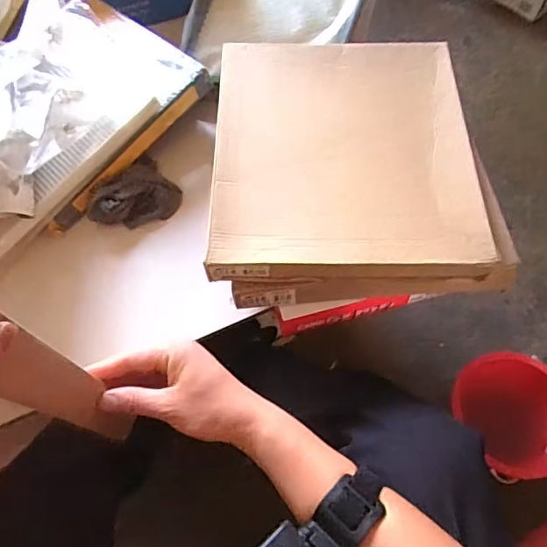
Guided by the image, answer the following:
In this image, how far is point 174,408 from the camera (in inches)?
15.56

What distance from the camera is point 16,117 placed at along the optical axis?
495 mm

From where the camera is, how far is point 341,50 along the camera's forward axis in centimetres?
55.2

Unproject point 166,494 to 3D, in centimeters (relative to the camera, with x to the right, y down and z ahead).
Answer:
(-17.4, 36.1, 83.8)

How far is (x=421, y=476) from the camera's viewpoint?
38.1 cm

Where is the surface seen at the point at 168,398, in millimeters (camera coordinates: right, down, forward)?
(-81, 97, 398)

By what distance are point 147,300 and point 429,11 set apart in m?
1.285

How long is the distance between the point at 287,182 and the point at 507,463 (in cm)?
59.6

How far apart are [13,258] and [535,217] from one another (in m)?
0.991

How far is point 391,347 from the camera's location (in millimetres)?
1004

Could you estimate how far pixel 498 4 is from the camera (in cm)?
139.6

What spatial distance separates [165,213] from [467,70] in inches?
40.16

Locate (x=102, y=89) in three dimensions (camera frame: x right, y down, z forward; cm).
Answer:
(-18.9, -20.2, 56.6)

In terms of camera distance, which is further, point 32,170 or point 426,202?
point 32,170

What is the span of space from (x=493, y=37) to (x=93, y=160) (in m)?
1.172

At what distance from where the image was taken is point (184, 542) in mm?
818

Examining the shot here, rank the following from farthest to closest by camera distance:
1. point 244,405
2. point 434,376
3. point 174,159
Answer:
1. point 434,376
2. point 174,159
3. point 244,405

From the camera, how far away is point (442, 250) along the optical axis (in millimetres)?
430

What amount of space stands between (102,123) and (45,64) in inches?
4.22

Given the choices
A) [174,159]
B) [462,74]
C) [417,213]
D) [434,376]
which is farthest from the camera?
[462,74]

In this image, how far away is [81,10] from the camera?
2.124ft

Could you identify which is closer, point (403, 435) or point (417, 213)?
point (403, 435)

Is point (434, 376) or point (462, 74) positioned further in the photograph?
point (462, 74)
